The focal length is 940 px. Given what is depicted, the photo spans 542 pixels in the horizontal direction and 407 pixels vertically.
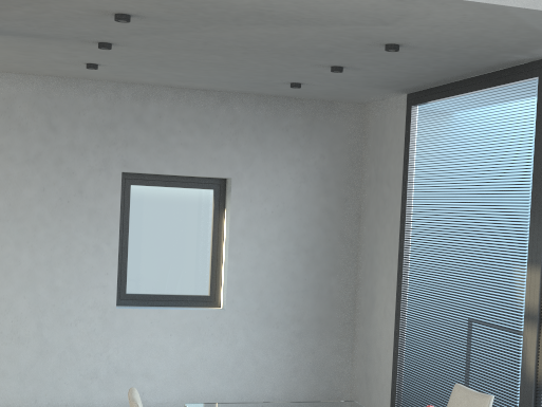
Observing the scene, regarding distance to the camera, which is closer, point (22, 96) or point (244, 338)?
point (22, 96)

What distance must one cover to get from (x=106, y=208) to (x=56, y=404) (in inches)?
63.0

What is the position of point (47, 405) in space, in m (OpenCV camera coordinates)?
(-1.77, 1.60, 7.42)

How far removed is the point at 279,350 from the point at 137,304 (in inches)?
49.2

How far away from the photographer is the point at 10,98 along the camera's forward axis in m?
7.35

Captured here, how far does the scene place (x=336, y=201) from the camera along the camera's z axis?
8.05m

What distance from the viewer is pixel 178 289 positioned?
791 centimetres

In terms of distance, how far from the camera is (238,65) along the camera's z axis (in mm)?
6282

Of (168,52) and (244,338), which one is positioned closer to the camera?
(168,52)

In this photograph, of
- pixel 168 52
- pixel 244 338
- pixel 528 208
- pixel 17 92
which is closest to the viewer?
pixel 528 208

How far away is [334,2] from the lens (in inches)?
168

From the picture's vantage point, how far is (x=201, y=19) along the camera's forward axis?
4839 mm

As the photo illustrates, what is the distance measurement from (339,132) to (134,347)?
249cm

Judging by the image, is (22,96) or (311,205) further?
(311,205)

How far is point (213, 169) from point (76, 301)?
1535 millimetres

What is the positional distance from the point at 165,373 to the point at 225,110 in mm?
2219

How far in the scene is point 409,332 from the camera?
274 inches

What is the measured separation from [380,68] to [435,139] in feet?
3.01

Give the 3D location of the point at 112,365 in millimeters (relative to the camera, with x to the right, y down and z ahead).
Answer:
(-1276, 1304, 7556)

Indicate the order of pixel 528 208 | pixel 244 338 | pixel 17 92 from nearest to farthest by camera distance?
pixel 528 208 < pixel 17 92 < pixel 244 338

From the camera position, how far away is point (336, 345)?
8.06 meters

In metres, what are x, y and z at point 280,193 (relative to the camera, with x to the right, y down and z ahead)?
(0.08, -0.08, 7.92)

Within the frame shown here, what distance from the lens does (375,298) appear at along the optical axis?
7.64m
